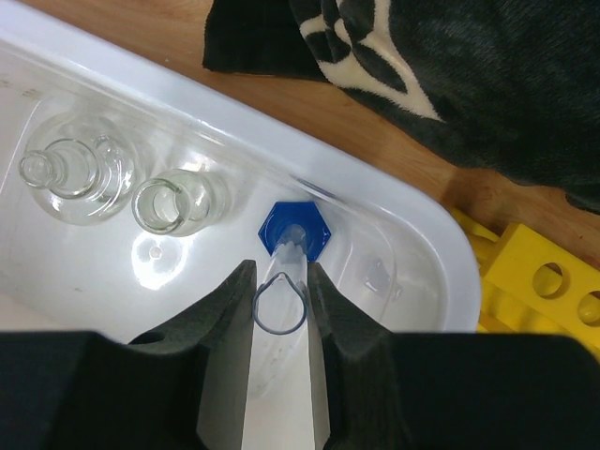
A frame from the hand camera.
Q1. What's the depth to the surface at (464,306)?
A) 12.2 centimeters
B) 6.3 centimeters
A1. A

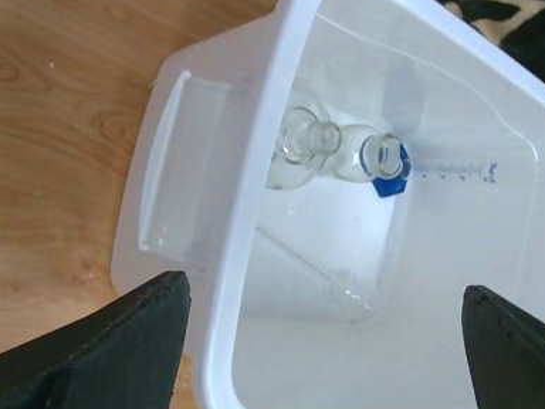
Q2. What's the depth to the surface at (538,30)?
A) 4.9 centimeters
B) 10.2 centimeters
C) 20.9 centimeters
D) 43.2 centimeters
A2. D

